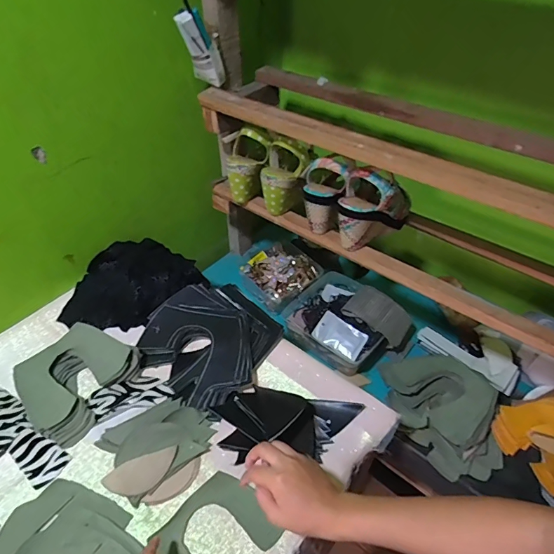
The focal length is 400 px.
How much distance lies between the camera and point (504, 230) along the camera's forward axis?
85.8 centimetres

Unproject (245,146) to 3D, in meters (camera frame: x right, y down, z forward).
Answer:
(-0.071, -0.292, 0.893)

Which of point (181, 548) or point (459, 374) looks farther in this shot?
point (459, 374)

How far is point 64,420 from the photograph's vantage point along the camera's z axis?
23.37 inches

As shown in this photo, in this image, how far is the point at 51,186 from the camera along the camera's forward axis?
2.229 feet

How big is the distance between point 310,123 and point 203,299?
360mm

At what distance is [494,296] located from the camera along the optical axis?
96.1 centimetres

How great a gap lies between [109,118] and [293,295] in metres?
0.501

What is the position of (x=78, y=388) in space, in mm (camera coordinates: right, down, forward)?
(-323, 182, 650)

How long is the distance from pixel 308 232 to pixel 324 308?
0.175 metres

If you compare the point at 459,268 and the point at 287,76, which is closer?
the point at 287,76

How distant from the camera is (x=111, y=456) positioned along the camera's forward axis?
0.571 metres

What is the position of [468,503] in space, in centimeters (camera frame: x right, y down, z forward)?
(17.8, 21.2, 37.4)

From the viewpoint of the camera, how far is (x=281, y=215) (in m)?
0.802

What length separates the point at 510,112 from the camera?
2.460 feet

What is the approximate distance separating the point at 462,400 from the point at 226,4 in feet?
2.706

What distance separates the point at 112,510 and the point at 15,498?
5.33 inches

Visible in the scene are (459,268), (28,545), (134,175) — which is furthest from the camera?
(459,268)

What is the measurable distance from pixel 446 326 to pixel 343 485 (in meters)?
0.507

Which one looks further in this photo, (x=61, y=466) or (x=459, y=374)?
(x=459, y=374)

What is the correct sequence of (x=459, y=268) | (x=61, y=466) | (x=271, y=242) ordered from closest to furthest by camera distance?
(x=61, y=466) → (x=459, y=268) → (x=271, y=242)

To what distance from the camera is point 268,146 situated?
759 mm

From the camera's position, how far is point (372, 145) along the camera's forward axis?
0.587 m
